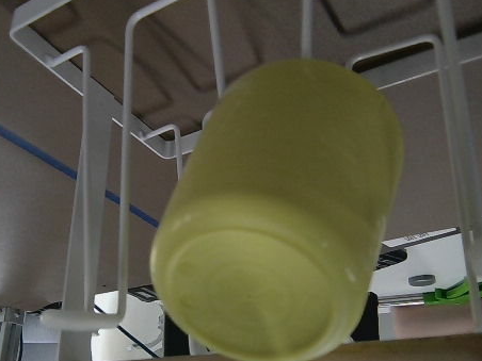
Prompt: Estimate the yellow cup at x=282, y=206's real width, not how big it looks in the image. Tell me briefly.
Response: The breadth of the yellow cup at x=282, y=206 is about 5.0 cm.

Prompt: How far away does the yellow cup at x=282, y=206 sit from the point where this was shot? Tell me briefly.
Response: Measured from the camera, the yellow cup at x=282, y=206 is 10.3 cm away.

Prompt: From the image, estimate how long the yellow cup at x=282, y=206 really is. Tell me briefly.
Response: The real-world length of the yellow cup at x=282, y=206 comes to approximately 7.9 cm.

